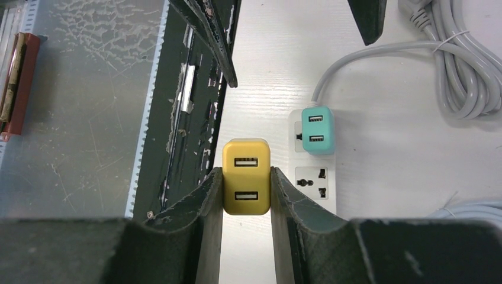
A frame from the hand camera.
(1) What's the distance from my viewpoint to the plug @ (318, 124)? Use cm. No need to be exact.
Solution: about 23cm
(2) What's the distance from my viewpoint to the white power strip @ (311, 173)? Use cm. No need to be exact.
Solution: about 27cm
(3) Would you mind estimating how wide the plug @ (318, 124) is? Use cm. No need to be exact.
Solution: about 3cm
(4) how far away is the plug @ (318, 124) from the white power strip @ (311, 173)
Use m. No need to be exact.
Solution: about 0.06m
